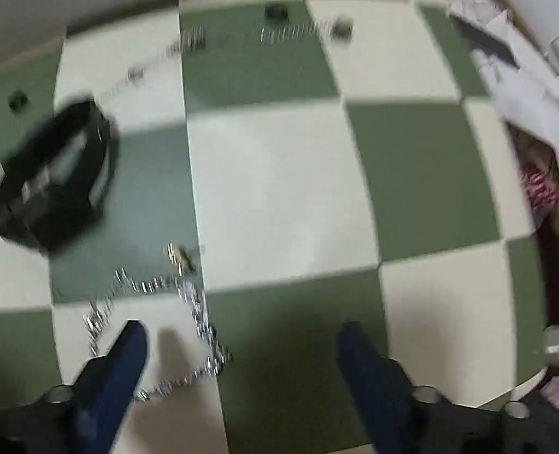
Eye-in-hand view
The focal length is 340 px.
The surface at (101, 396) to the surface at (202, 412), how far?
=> The direct distance between the surface at (101, 396) and the surface at (202, 412) works out to 6.8 centimetres.
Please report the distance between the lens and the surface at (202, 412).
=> Measured from the camera, the surface at (202, 412) is 12.4 centimetres away.
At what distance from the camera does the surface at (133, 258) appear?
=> The camera sees the surface at (133, 258) at a depth of 13.4 centimetres.
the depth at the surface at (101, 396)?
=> The distance from the camera to the surface at (101, 396) is 6.7 centimetres.
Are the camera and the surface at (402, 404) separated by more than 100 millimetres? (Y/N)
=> N
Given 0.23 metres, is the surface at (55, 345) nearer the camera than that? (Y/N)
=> Y
